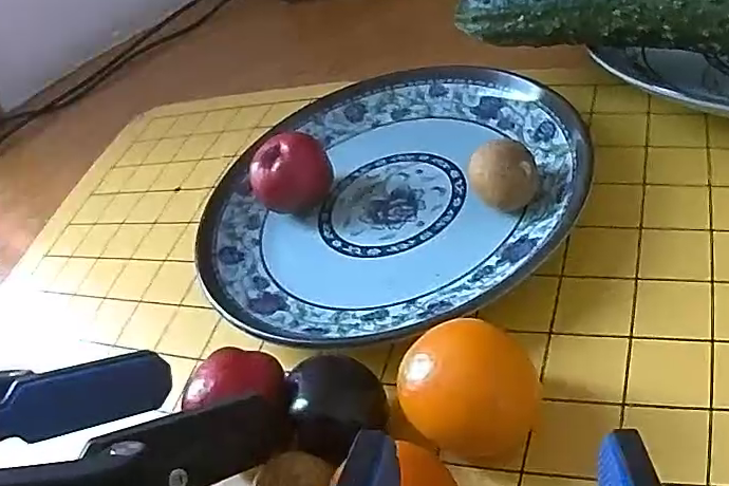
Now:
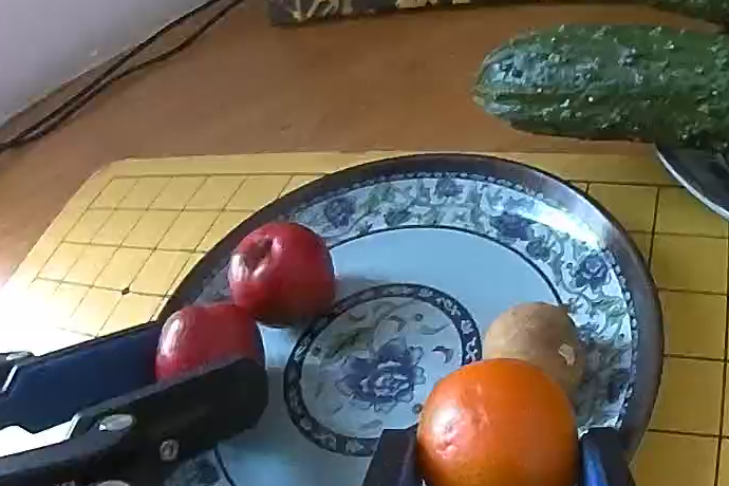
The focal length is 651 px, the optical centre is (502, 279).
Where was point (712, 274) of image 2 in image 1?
[635, 134]
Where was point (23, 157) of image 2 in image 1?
[55, 121]
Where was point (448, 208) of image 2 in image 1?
[439, 104]
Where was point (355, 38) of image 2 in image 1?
[352, 9]
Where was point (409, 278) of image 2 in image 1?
[411, 149]
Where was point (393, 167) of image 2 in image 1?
[395, 79]
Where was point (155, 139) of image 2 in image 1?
[187, 90]
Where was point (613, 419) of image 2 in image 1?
[560, 210]
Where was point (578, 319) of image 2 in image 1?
[536, 161]
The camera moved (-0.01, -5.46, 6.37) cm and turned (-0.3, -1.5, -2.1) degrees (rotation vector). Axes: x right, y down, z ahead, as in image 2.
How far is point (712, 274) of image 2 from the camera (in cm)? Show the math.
Same point in image 1: (635, 134)
Lens distortion: too large to triangulate
Depth ~ 18.1 cm
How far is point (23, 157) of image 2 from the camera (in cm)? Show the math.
Same point in image 1: (55, 121)
Lens distortion: too large to triangulate
Depth ~ 34.4 cm
